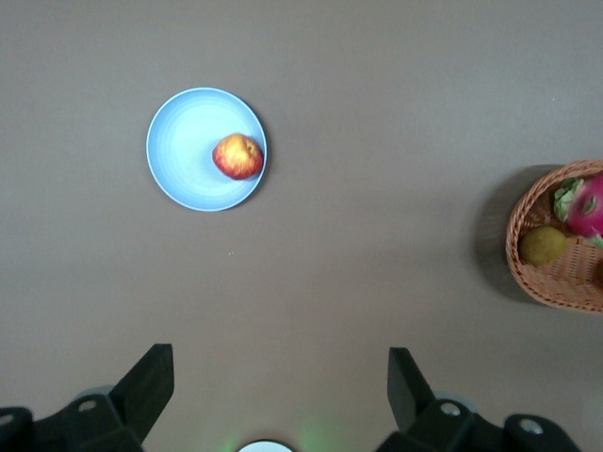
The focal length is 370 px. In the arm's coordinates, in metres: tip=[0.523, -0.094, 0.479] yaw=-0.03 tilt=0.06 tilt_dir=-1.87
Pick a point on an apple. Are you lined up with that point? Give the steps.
Apple: pixel (237, 155)
Where the gripper would land: (303, 224)
Error right in the image ≈ -0.095 m
Error up in the image ≈ 0.116 m
Image right, in the arm's axes = (cos(yaw), sin(yaw)) = (cos(-0.03), sin(-0.03)) = (1.000, -0.030)
Image up, in the arm's axes = (-sin(yaw), cos(yaw)) = (0.030, 1.000)
Move = error right × image right + error up × image up = -0.095 × (1.000, -0.030) + 0.116 × (0.030, 1.000) = (-0.092, 0.119) m
New position = tip + move = (0.523, -0.094) + (-0.092, 0.119) = (0.431, 0.025) m
Distance to move = √((-0.092)² + 0.119²) = 0.150 m
Lined up (within 0.02 m)? 0.150 ≥ 0.02, so no
